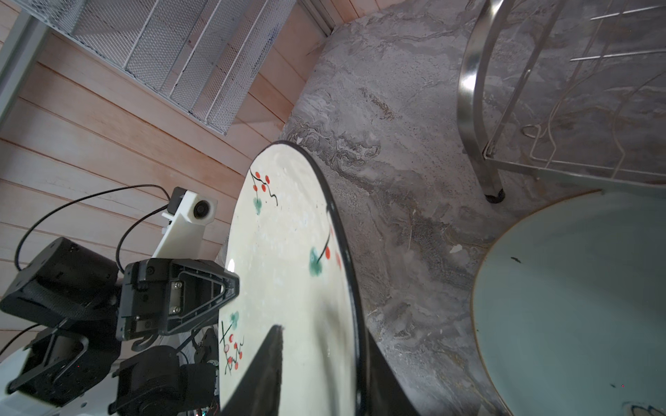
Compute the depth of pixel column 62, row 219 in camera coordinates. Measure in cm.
around 48.9 cm
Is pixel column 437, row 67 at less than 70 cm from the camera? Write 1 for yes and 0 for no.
1
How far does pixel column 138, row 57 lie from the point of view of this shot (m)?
around 0.393 m
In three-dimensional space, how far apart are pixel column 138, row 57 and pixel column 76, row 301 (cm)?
around 37.1 cm
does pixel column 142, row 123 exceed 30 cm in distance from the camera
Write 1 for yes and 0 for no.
1
